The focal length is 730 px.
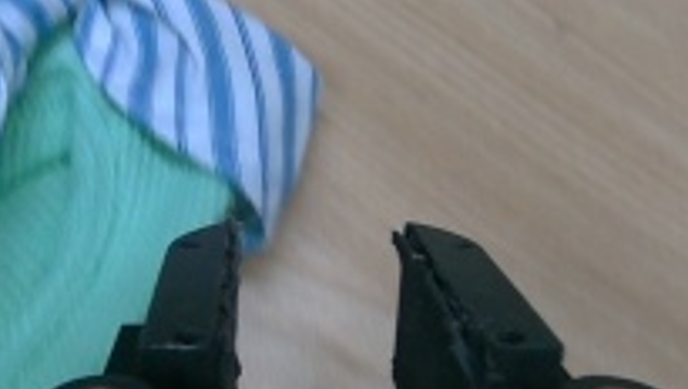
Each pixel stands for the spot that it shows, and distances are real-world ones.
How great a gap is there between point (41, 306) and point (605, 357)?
0.110 metres

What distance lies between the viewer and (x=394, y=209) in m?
0.157

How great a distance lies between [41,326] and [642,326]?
117 millimetres

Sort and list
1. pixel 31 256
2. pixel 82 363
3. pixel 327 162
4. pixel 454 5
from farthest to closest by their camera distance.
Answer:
pixel 454 5 → pixel 327 162 → pixel 31 256 → pixel 82 363

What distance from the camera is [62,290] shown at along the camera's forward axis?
0.125m

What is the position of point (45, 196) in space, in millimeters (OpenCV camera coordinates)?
(-58, 0, 136)

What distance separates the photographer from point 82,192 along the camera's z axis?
132mm

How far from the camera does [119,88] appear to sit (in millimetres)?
140

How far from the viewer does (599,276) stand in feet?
0.516

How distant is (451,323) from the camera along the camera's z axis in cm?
8.5

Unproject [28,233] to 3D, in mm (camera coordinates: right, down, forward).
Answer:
(-61, 7, 134)

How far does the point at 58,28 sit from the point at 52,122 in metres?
0.021

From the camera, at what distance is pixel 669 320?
15.5 centimetres

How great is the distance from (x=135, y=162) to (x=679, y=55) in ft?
0.426

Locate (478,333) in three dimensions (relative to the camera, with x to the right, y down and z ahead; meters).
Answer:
(0.014, 0.015, 0.079)

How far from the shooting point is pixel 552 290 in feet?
0.507

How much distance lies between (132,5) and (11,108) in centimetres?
3.3

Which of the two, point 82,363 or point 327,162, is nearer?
point 82,363

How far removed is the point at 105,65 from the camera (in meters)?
0.142

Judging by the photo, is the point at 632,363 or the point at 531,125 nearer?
the point at 632,363

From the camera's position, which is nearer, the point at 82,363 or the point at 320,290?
the point at 82,363

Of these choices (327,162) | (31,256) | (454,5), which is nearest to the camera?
(31,256)
